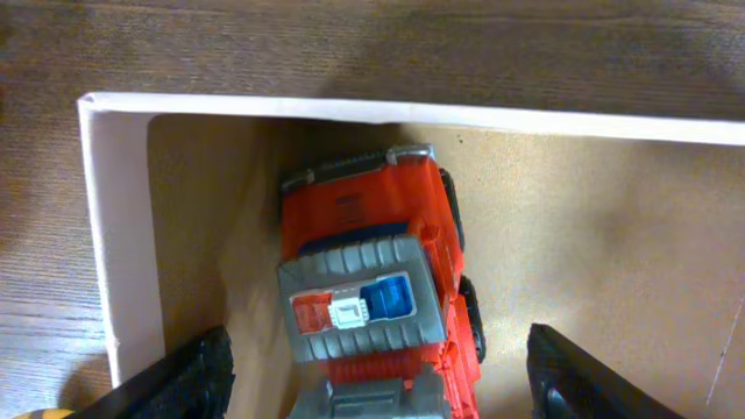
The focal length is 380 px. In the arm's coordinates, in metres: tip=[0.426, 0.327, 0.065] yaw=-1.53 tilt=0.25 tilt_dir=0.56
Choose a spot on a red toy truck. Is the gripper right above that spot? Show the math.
Red toy truck: pixel (373, 268)
Spot straight below the gripper: (368, 345)
Error right in the image ≈ 0.001 m
Error up in the image ≈ 0.019 m
Image right, in the arm's axes = (cos(yaw), sin(yaw)) = (cos(-1.53), sin(-1.53)) = (0.041, -0.999)
Image up, in the arm's axes = (-sin(yaw), cos(yaw)) = (0.999, 0.041)
Move = error right × image right + error up × image up = 0.001 × (0.041, -0.999) + 0.019 × (0.999, 0.041) = (0.019, 0.000) m
Target = tip + move = (0.426, 0.327) + (0.019, 0.000) = (0.445, 0.327) m
Length of the move = √(0.019² + 0.000²) = 0.019 m
Lined up (within 0.02 m)? 0.019 < 0.02, so yes
